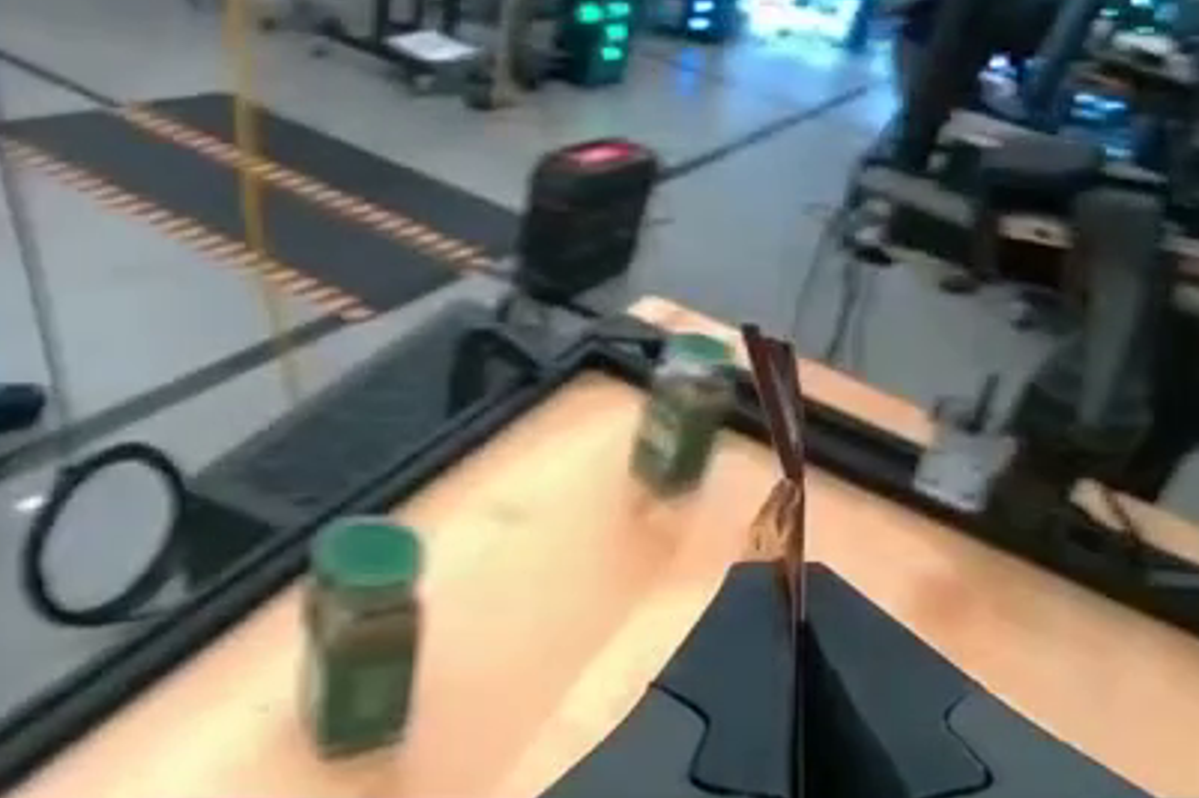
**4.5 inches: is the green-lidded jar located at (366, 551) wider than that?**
No.

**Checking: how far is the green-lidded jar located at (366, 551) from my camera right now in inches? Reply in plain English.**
The camera sees the green-lidded jar located at (366, 551) at a depth of 15.8 inches.

